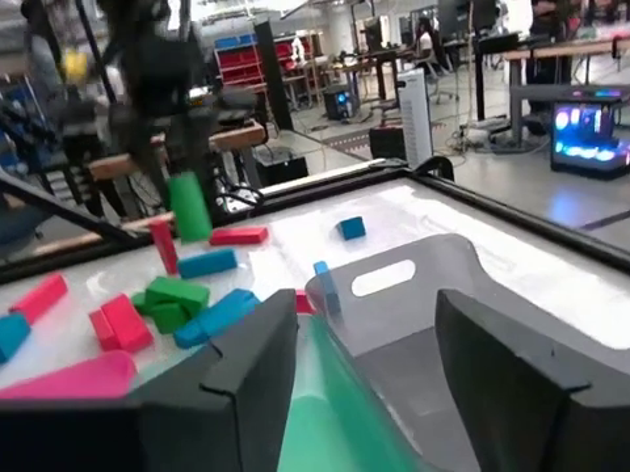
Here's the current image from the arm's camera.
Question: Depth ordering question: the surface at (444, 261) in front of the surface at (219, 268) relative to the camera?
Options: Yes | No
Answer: Yes

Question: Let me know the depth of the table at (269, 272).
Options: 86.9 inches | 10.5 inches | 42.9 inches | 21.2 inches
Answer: 21.2 inches

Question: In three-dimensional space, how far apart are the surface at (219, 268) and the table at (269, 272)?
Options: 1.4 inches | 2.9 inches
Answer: 2.9 inches

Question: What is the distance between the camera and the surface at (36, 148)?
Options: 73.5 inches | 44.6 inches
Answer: 73.5 inches

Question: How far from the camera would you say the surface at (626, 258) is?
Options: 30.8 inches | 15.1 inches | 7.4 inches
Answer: 15.1 inches

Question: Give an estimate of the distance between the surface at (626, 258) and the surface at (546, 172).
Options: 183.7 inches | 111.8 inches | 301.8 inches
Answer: 111.8 inches

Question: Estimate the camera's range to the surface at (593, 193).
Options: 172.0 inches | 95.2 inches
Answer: 95.2 inches

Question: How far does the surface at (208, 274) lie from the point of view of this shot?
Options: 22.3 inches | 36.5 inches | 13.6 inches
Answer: 22.3 inches

